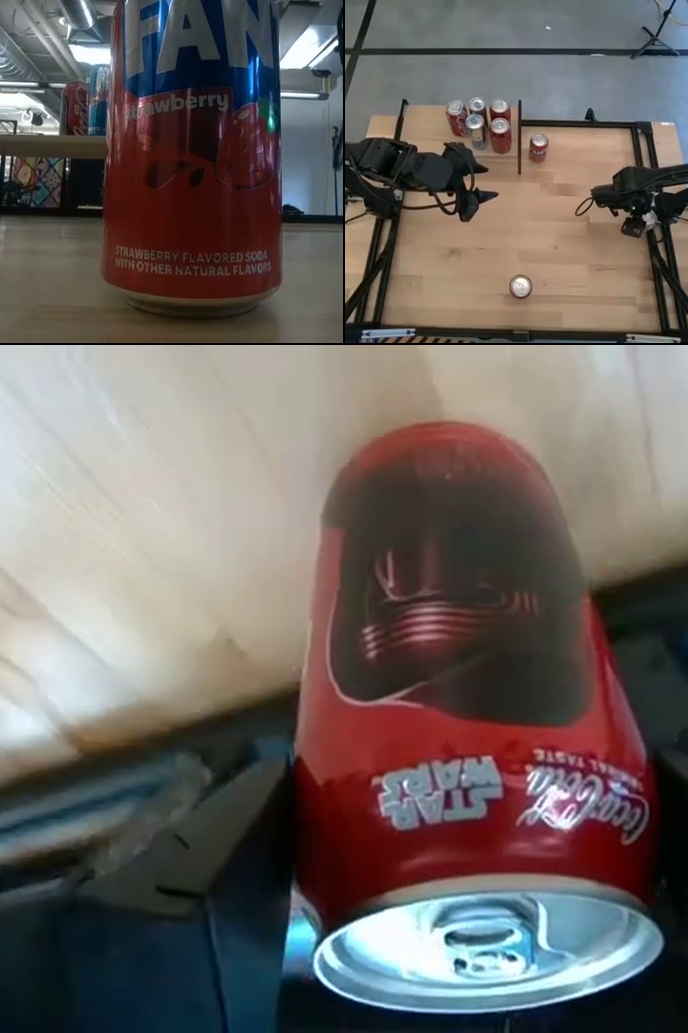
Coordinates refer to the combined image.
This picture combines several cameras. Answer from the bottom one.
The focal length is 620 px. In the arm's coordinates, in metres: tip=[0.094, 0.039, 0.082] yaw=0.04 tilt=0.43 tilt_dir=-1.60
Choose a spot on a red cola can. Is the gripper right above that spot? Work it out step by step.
Red cola can: pixel (461, 708)
Going straight down, the gripper lands at: (473, 794)
Error right in the image ≈ -0.004 m
Error up in the image ≈ 0.031 m
Image right, in the arm's axes = (cos(yaw), sin(yaw)) = (cos(0.04), sin(0.04)) = (0.999, 0.040)
Image up, in the arm's axes = (-sin(yaw), cos(yaw)) = (-0.040, 0.999)
Move = error right × image right + error up × image up = -0.004 × (0.999, 0.040) + 0.031 × (-0.040, 0.999) = (-0.005, 0.031) m
Target = tip + move = (0.094, 0.039) + (-0.005, 0.031) = (0.089, 0.070) m
Distance to move = √((-0.005)² + 0.031²) = 0.031 m
Lined up (within 0.02 m)? 0.031 ≥ 0.02, so no
